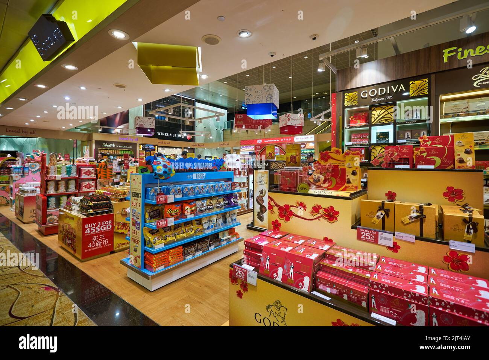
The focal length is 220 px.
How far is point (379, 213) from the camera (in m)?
1.748
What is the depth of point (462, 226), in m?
1.424
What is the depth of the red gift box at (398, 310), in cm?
114.0
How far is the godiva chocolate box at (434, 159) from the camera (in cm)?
187.2
